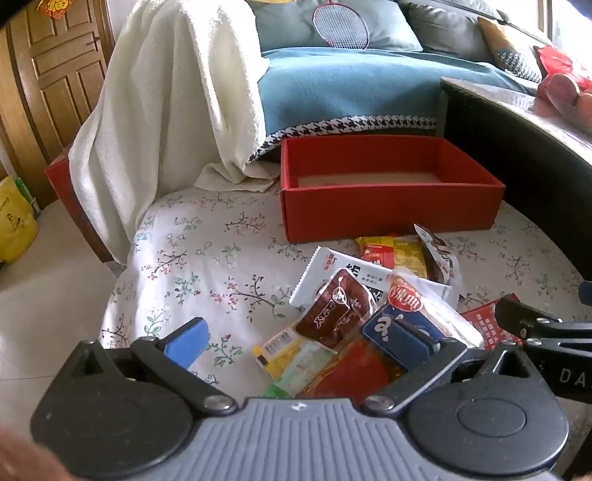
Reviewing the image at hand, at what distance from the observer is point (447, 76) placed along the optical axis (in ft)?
1.35

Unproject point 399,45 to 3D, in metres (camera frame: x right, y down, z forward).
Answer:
(0.396, -0.830, 0.788)

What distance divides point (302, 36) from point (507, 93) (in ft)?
2.16

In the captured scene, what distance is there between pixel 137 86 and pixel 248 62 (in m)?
0.17

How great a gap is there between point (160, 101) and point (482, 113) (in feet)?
1.69

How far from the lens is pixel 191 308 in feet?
0.87

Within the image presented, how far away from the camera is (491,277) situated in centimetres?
26.1

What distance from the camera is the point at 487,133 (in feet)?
1.15

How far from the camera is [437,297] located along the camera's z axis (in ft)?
0.61

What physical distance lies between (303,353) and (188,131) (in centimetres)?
35.8

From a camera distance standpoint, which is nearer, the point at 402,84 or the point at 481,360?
the point at 481,360

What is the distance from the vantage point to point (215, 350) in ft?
0.76

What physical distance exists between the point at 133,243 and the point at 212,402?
0.35 m

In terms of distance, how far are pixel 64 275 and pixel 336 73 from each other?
3.428ft

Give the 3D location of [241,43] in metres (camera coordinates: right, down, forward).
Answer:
(-0.078, -0.299, 0.294)

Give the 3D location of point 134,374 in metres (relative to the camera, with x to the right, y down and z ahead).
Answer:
(-0.059, 0.042, 0.080)

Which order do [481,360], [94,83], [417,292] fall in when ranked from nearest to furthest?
[481,360] < [417,292] < [94,83]

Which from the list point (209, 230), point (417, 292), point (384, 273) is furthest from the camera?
point (209, 230)

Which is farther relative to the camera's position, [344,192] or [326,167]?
[326,167]

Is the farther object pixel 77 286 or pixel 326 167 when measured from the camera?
pixel 77 286

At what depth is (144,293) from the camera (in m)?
0.27

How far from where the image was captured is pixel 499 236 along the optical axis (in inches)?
12.04

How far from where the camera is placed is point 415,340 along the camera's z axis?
4.10 inches
